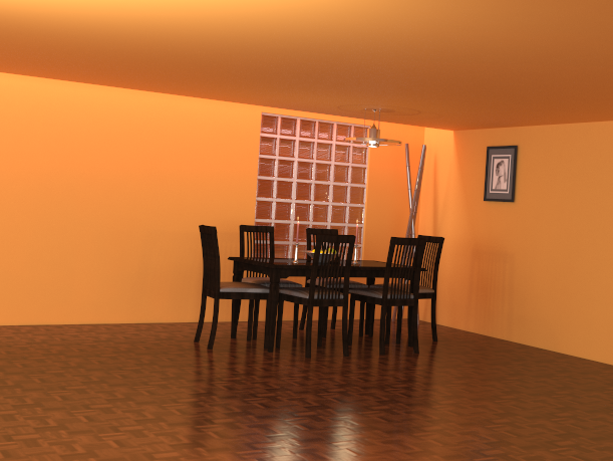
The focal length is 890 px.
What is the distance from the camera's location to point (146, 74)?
552cm

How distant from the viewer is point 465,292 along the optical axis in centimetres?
754

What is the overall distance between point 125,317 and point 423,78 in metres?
3.20

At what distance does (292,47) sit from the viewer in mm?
4193

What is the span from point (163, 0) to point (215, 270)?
277 cm

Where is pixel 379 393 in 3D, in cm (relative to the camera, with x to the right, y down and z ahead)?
(39, 87, 476)

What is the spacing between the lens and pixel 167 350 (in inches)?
227

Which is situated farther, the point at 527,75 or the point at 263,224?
the point at 263,224

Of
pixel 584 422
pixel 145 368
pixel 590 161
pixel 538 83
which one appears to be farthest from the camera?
pixel 590 161

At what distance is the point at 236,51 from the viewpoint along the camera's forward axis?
442cm

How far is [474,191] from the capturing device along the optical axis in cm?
748

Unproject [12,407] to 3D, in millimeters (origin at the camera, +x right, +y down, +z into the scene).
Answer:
(-1300, 782, 4066)

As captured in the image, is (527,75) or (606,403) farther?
(606,403)

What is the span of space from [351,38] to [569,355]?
359 cm

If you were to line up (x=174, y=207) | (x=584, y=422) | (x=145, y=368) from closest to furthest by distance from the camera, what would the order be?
(x=584, y=422)
(x=145, y=368)
(x=174, y=207)

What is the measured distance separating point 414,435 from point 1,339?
3.09 m

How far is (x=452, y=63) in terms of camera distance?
170 inches

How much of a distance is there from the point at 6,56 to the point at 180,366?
2.03m

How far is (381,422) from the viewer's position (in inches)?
162

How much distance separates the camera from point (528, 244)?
6.89 metres

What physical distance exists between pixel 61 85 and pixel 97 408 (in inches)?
123

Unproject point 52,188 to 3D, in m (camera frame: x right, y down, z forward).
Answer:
(-1.82, -0.31, 6.53)

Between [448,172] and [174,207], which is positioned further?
[448,172]
